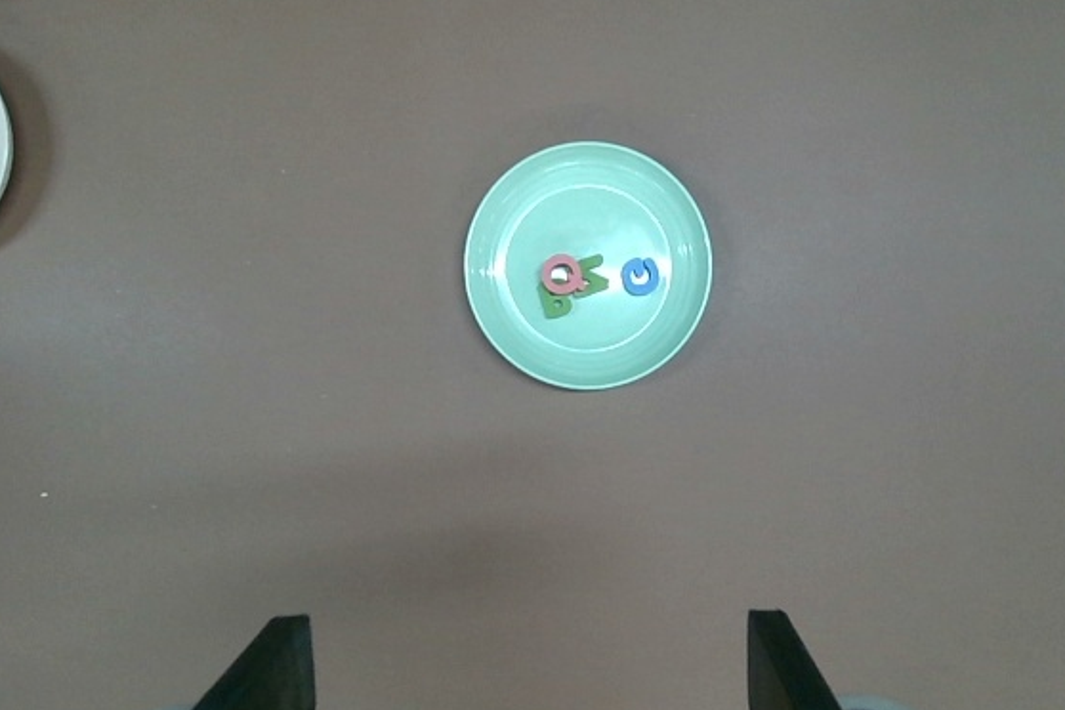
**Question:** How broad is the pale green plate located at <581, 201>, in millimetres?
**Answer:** Maybe 197 millimetres.

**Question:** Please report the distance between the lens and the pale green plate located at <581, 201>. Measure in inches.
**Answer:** I'd say 23.9 inches.

